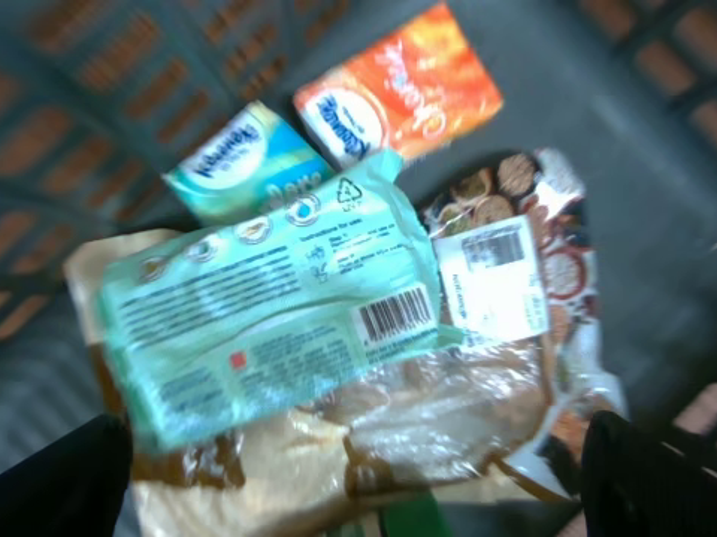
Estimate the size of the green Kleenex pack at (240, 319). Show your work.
Physical size ≈ 12.6 cm
Opposite edges: (114, 372), (430, 241)
Size in the image = √((430 - 114)² + (372 - 241)²) = 342 px
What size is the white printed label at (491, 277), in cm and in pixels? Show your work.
Physical size ≈ 4.8 cm
Opposite edges: (480, 226), (505, 340)
Size in the image = √((505 - 480)² + (340 - 226)²) = 117 px
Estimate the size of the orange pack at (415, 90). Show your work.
Physical size ≈ 7.6 cm
Opposite edges: (323, 147), (476, 53)
Size in the image = √((476 - 323)² + (147 - 53)²) = 180 px
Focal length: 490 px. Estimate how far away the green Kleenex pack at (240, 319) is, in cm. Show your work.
Distance from the camera = focal length × physical size / size in the image = 490 × 12.6 / 342 = 18.1 cm
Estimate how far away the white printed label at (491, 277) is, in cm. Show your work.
Distance from the camera = focal length × physical size / size in the image = 490 × 4.8 / 117 = 20.1 cm
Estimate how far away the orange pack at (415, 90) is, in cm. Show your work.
Distance from the camera = focal length × physical size / size in the image = 490 × 7.6 / 180 = 20.7 cm
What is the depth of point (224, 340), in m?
0.171
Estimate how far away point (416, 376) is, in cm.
20.3
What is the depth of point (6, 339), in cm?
20.6
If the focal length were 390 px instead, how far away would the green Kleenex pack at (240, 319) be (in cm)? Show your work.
Distance from the camera = focal length × physical size / size in the image = 390 × 12.6 / 342 = 14.4 cm
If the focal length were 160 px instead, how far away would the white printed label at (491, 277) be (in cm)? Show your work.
Distance from the camera = focal length × physical size / size in the image = 160 × 4.8 / 117 = 6.6 cm
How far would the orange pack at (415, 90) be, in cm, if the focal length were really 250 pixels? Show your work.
Distance from the camera = focal length × physical size / size in the image = 250 × 7.6 / 180 = 10.6 cm
